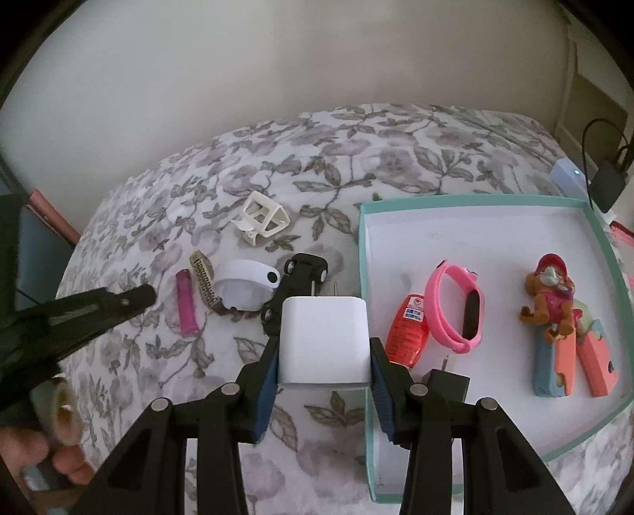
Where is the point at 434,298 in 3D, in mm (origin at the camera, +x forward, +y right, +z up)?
(146, 73, -12)

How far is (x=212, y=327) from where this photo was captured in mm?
219

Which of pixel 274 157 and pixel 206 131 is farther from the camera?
pixel 206 131

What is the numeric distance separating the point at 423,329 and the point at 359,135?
0.935 ft

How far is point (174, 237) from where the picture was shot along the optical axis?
0.303m

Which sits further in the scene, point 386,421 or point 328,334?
point 328,334

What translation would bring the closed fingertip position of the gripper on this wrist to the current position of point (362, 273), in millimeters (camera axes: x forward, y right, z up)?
(45, 28, 41)

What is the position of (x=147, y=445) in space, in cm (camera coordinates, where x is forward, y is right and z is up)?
(4.6, -5.2, -5.0)

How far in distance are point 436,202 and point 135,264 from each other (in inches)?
16.35

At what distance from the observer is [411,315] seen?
0.158 m

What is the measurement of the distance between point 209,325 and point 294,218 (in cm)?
14.2

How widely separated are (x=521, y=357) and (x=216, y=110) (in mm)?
654

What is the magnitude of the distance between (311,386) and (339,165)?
253mm

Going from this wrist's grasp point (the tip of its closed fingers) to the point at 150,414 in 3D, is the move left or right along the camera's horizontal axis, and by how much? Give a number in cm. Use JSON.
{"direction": "left", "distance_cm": 5.7}

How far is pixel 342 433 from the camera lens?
152 millimetres

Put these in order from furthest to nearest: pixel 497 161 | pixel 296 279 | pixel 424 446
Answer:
pixel 497 161
pixel 296 279
pixel 424 446

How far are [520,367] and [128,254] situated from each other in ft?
1.741

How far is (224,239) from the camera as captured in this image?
270mm

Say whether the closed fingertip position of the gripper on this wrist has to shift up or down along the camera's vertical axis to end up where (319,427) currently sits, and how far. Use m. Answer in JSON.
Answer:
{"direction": "down", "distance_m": 0.073}

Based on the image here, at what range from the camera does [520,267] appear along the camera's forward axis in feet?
0.546

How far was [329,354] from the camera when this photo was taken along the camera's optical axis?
99mm

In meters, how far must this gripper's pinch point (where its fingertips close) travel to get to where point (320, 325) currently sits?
0.028

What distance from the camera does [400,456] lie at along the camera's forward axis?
131 mm

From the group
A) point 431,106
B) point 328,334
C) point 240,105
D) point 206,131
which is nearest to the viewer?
point 328,334

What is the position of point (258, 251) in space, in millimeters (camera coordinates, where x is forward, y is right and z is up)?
(248, -65, 29)

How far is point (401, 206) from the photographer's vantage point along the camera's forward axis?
20.0cm
